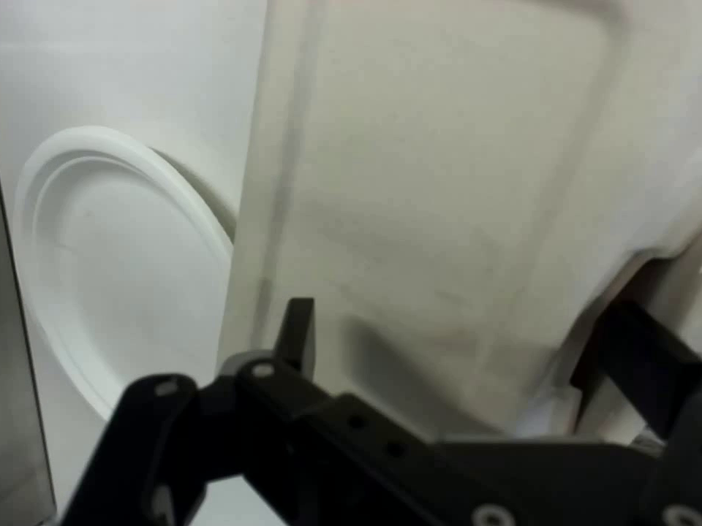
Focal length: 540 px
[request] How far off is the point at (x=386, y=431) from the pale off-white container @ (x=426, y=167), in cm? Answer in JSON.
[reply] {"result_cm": 7.6}
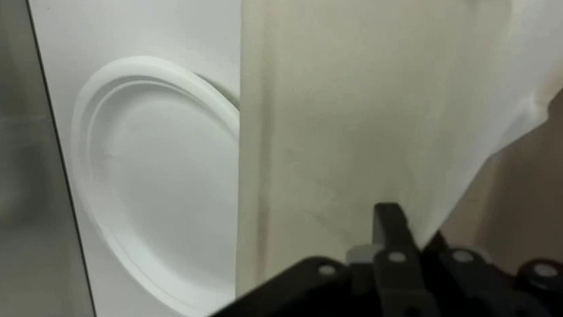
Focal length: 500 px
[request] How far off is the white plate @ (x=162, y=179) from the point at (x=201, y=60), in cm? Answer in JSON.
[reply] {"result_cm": 11.3}
